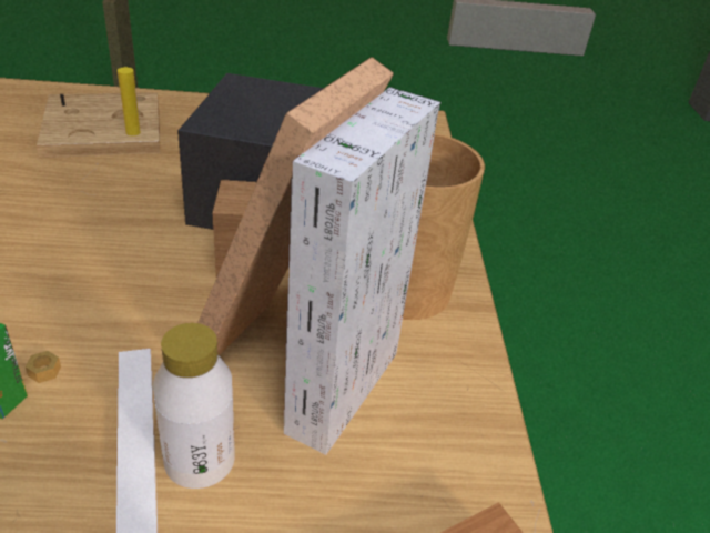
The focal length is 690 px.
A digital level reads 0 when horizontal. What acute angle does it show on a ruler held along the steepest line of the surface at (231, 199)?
0 degrees
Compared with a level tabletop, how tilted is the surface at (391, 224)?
90 degrees
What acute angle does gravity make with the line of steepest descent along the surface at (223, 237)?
0 degrees
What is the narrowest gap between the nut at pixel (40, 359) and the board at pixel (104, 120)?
29.6 cm
